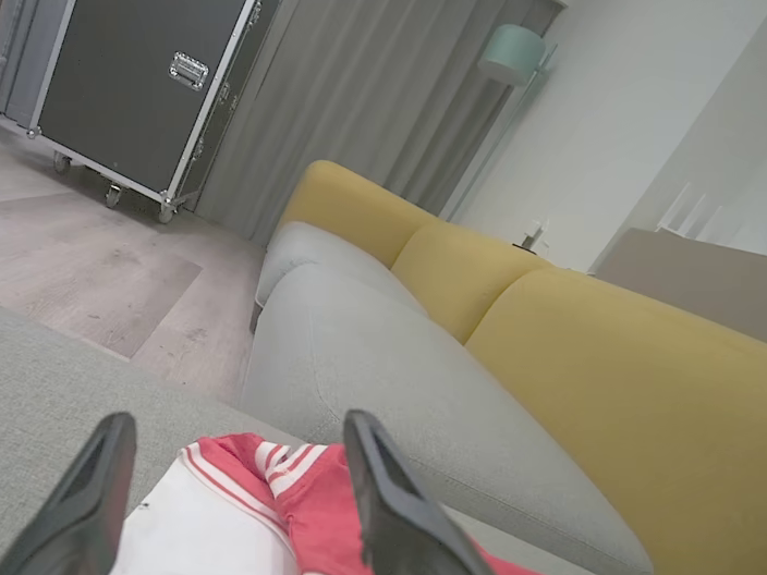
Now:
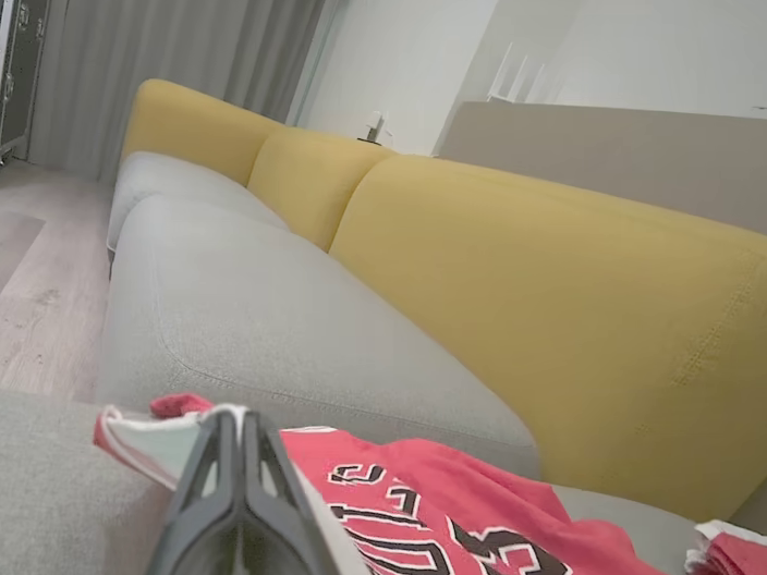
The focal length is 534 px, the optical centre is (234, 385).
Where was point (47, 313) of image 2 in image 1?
[194, 348]
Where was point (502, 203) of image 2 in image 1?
[657, 333]
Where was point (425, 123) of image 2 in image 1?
[585, 242]
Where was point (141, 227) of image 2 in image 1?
[298, 290]
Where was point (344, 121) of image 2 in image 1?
[501, 225]
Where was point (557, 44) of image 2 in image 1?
[740, 188]
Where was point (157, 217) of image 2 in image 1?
[313, 284]
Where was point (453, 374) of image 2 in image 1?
[578, 485]
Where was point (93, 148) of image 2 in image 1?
[253, 211]
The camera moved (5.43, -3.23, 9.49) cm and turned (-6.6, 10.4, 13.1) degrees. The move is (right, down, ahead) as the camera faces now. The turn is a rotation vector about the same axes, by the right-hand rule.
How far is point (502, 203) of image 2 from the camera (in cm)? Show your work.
Same point in image 1: (657, 333)
Lens distortion: too large to triangulate
Depth ≈ 98.4 cm
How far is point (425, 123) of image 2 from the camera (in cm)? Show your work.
Same point in image 1: (585, 242)
Lens distortion: small
Corrected for the turn = (585, 242) rotated by (6.6, -10.4, -13.1) degrees = (427, 127)
Parallax in y = 127 - 123 = 4 px, too small to triangulate
Depth ≈ 182.0 cm
